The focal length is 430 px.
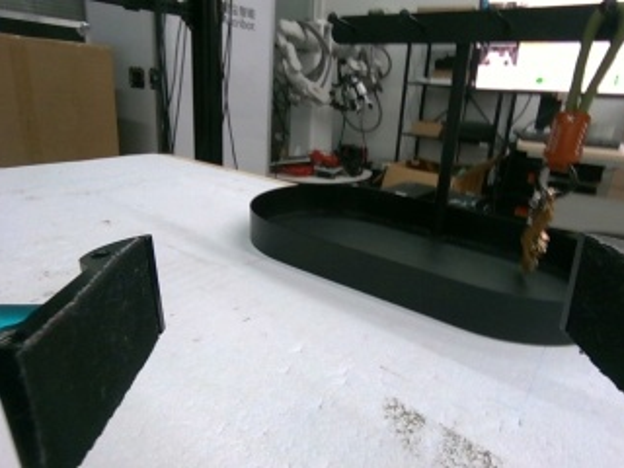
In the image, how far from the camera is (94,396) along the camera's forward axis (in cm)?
6.8

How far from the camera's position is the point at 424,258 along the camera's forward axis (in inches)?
14.04

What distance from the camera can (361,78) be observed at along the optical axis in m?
3.240

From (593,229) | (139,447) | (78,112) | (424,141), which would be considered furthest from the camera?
(424,141)

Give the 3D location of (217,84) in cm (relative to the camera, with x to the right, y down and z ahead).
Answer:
(-33.2, -52.4, 148.6)

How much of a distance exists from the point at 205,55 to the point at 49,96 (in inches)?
31.92

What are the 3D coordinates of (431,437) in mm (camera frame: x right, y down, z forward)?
(49, 84, 173)

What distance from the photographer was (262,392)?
0.636 feet

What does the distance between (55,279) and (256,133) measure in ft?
8.345

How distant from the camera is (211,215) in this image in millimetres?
439

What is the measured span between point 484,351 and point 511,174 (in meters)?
2.736

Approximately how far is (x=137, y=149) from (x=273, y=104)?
1.193 metres

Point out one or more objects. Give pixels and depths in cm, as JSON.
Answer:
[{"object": "crossbar", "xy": [490, 22], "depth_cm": 30.8}, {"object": "keychain", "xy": [558, 147], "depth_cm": 28.9}, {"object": "tray", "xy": [361, 266], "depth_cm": 28.6}]

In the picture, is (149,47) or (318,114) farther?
(318,114)

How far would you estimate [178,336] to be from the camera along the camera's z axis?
0.232m

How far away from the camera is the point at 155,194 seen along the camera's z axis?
502 millimetres

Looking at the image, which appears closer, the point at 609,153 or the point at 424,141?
the point at 609,153

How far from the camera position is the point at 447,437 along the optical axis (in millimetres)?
174
